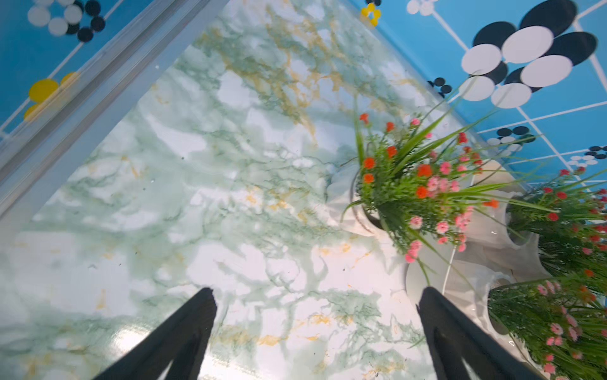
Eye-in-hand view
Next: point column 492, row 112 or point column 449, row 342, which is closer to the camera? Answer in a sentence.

In this photo, of point column 492, row 112 and point column 449, row 342, the one closer to the camera is point column 449, row 342.

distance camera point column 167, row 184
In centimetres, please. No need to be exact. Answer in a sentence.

From the look of it, point column 167, row 184 is 24 centimetres from the camera.

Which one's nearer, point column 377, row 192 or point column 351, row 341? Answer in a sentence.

Of point column 377, row 192 and point column 351, row 341, the camera is closer to point column 377, row 192.

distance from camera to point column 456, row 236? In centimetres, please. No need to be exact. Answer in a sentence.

The depth at point column 456, row 236 is 21 centimetres.

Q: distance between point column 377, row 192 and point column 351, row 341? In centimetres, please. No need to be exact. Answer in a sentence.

Measured point to point, point column 377, row 192 and point column 351, row 341 are 23 centimetres apart.

